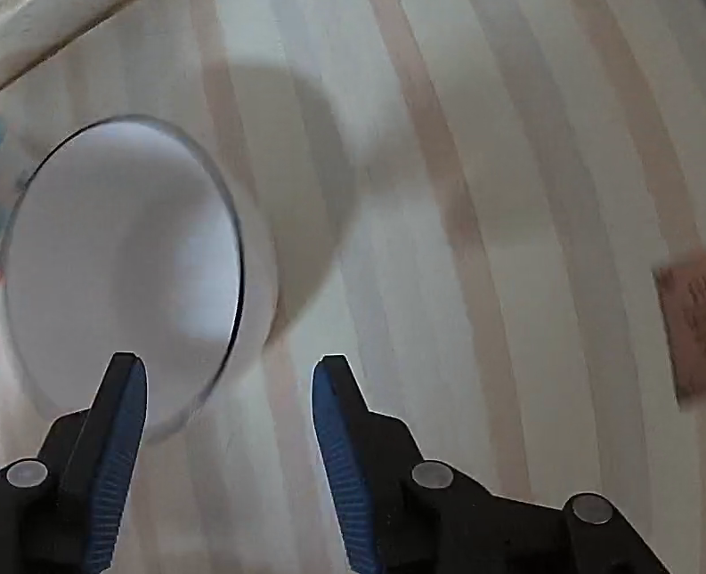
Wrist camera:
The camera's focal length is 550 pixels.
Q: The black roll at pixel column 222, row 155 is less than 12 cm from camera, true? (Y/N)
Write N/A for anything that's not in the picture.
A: N/A
